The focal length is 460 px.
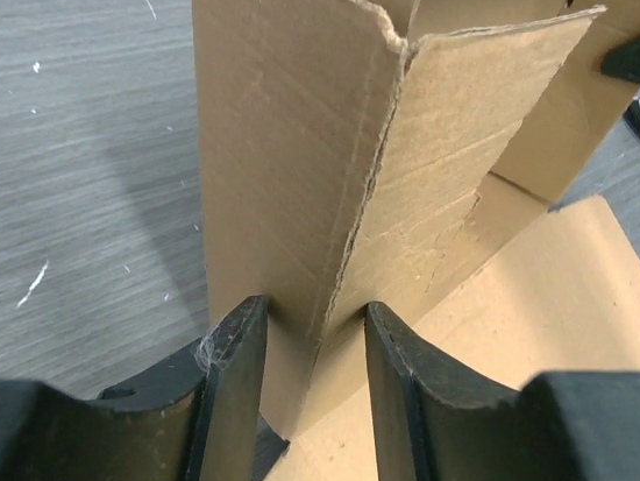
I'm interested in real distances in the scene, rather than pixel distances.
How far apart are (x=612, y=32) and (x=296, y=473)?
29.8 cm

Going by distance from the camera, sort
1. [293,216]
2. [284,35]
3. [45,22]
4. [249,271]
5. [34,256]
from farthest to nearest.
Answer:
[45,22]
[34,256]
[249,271]
[293,216]
[284,35]

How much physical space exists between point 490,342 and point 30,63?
1.042 feet

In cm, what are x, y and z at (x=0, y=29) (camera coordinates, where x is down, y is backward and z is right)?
(-11.5, -24.9, -17.5)

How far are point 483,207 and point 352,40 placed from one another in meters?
0.275

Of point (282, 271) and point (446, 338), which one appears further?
point (446, 338)

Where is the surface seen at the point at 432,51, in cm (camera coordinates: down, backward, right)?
(-3.2, -7.9, 1.9)

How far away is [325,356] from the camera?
0.153 metres

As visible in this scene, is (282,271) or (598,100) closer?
(282,271)

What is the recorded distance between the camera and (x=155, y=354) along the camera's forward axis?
8.78 inches

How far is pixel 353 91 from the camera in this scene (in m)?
0.087

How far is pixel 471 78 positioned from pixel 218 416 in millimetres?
83

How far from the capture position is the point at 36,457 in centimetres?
3.5

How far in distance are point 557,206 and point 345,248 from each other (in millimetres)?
329

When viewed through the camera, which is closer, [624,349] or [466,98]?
[466,98]

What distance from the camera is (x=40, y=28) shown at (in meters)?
0.258

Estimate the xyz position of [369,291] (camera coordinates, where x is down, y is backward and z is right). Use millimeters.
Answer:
(16, -141, 15)

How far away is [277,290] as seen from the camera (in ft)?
0.474

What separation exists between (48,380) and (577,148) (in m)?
0.341

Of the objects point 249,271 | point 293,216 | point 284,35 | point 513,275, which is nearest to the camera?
point 284,35

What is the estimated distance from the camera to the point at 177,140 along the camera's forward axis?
267 mm

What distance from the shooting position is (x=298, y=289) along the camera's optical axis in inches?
5.27

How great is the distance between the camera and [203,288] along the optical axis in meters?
0.243
